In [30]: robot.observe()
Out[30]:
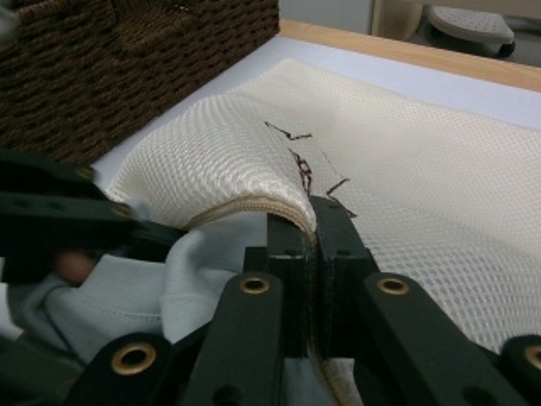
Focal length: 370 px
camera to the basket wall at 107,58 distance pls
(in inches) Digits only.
11.0

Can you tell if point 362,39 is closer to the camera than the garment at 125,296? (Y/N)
N

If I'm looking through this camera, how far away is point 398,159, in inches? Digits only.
10.6

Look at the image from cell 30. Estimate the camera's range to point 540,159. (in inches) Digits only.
9.9

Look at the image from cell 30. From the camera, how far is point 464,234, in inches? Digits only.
8.4

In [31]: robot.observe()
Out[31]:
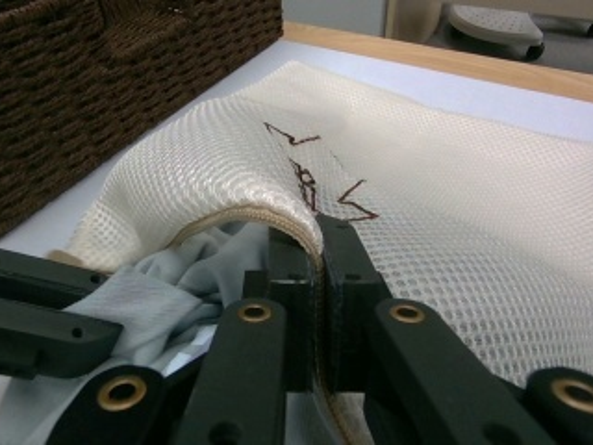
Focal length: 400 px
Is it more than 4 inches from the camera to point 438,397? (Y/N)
N

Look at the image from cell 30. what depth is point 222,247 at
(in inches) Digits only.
4.9

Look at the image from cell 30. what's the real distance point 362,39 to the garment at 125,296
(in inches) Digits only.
16.6

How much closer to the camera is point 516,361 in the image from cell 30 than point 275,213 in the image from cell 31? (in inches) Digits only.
1.8

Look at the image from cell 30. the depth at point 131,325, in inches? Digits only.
4.0

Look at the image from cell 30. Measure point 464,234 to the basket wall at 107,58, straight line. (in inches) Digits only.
11.0

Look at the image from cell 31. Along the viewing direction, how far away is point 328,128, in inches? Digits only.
12.1

